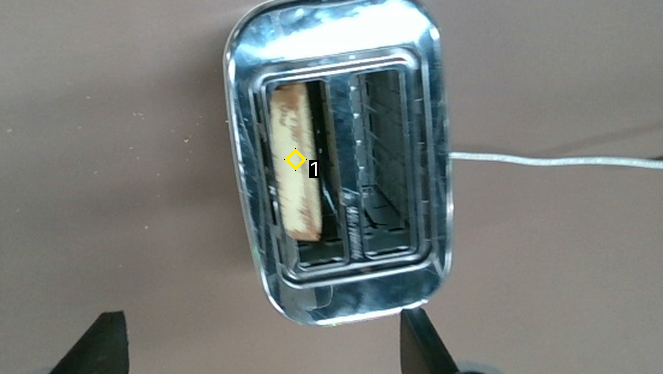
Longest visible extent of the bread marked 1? 4.4 inches
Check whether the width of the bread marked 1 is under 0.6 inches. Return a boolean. false
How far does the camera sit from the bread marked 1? 12.6 inches
